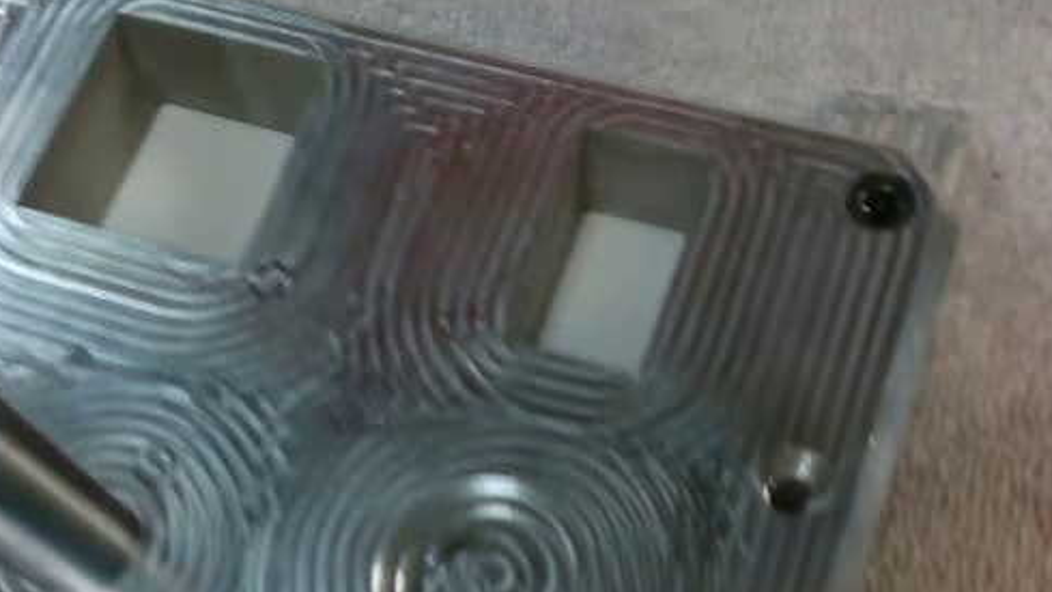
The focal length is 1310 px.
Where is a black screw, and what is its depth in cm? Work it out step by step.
Location: (880, 201)
Endpoints: (846, 201), (915, 201)
Size in the image = 915 - 846 = 69 px
Real size: about 1.0 cm
Distance from the camera = focal length * real size / size in the image = 1310 * 1.0 / 69 = 19.0 cm
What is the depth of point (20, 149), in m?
0.219
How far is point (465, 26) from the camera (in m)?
0.290
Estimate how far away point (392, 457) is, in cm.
19.4
